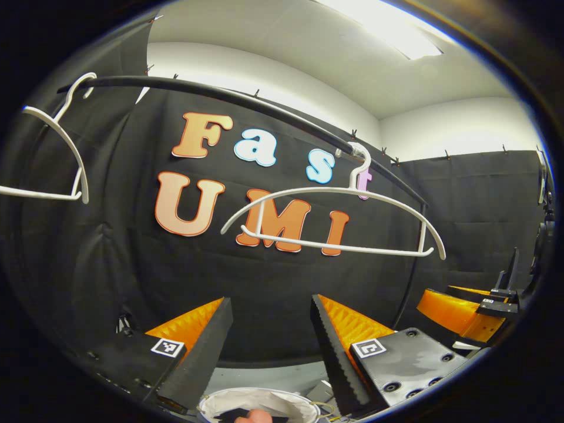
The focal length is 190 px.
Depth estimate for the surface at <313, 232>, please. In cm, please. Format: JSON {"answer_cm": 94.4}
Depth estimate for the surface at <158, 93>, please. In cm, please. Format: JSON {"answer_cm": 63.7}
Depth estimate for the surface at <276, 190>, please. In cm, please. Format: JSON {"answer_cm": 87.2}
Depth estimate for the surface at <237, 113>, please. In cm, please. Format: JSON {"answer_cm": 83.4}
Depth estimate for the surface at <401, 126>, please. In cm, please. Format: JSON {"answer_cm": 193.8}
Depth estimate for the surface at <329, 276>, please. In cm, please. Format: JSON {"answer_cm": 94.8}
